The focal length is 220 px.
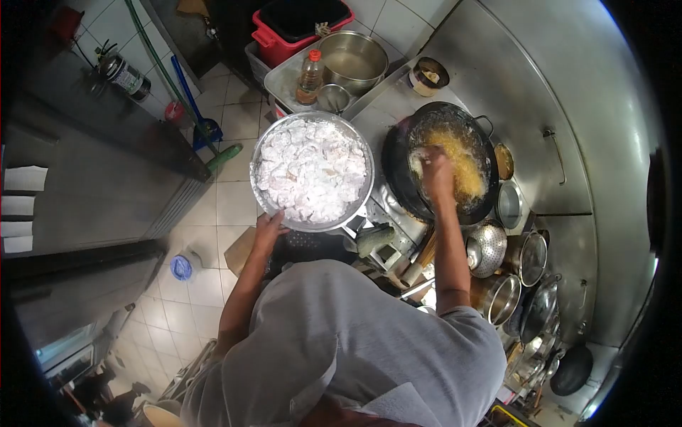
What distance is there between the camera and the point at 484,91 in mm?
707

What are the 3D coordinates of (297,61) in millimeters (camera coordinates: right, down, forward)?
(-149, -607, 792)

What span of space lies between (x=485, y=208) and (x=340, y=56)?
841 mm

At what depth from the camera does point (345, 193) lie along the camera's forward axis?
0.606 metres

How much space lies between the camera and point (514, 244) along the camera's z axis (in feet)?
2.436

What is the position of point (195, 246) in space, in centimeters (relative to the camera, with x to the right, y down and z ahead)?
(-92.5, 29.6, 125.4)

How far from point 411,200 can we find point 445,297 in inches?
15.43

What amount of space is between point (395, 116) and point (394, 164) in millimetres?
216

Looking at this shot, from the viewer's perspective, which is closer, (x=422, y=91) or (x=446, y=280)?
(x=446, y=280)

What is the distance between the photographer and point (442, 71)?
73.5 centimetres

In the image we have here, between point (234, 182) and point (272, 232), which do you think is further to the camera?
point (234, 182)

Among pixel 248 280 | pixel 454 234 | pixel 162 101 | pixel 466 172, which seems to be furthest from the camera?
pixel 162 101

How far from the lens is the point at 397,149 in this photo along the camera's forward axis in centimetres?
73.6

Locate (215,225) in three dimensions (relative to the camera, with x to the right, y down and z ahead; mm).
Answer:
(-772, 151, 1307)

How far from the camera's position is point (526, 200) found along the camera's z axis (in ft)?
2.880

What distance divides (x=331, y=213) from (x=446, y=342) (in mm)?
459

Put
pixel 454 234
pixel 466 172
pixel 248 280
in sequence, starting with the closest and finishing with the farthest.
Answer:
pixel 454 234 → pixel 248 280 → pixel 466 172

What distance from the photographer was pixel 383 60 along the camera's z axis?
2.597 feet

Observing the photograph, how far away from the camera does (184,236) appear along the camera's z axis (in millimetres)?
1246

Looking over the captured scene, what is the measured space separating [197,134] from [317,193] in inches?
46.07

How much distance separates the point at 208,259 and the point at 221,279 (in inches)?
6.42

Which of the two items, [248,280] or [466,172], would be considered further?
[466,172]

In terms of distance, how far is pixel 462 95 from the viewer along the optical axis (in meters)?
0.824
